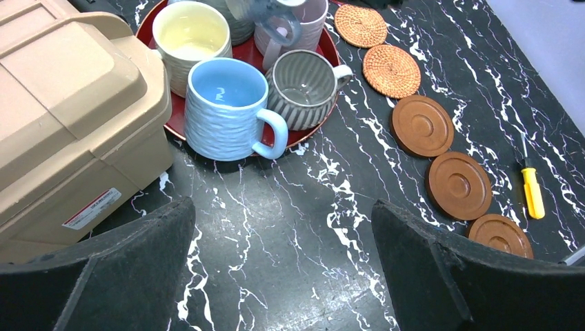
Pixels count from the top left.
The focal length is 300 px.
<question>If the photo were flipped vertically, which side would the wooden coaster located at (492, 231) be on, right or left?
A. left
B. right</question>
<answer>B</answer>
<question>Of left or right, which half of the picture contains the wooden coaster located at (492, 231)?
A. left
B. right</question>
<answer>B</answer>
